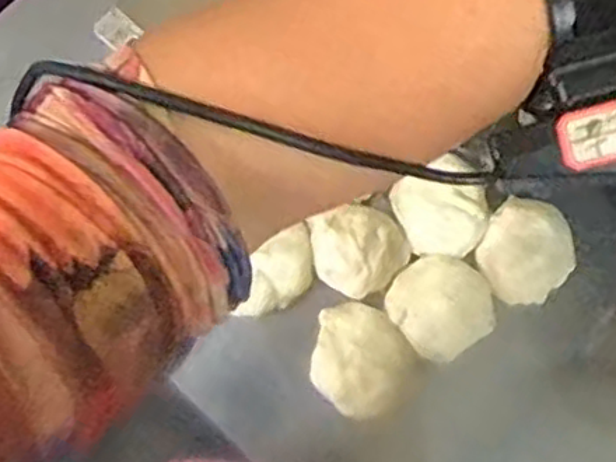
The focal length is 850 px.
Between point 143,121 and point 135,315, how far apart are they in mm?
63

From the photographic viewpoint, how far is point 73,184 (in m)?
0.26

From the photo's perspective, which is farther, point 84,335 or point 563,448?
point 563,448

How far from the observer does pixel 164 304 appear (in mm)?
275

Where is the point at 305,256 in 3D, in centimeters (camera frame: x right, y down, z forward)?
(-0.2, 1.9, 63.2)

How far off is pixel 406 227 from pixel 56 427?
41.2cm

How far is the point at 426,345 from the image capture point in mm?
611

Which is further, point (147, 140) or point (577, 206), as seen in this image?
point (577, 206)

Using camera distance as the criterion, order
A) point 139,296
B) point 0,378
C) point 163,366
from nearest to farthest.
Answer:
point 0,378
point 139,296
point 163,366

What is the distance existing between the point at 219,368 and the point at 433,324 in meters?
0.16

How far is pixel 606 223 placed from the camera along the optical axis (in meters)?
0.67

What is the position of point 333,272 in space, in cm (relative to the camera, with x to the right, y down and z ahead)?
(1.9, 3.0, 62.5)

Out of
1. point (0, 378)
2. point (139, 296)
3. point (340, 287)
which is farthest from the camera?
point (340, 287)

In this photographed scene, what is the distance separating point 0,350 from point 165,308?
2.26 inches

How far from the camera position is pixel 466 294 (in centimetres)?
61.6

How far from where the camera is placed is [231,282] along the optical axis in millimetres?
305

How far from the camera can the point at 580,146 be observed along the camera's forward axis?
0.30 meters

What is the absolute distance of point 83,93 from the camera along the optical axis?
10.93 inches

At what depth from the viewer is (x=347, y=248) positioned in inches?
24.34

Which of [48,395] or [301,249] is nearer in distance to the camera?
[48,395]

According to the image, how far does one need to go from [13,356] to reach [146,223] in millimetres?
58

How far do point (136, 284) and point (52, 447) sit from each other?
0.06 metres

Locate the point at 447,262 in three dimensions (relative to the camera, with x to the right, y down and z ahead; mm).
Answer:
(102, 23, 626)
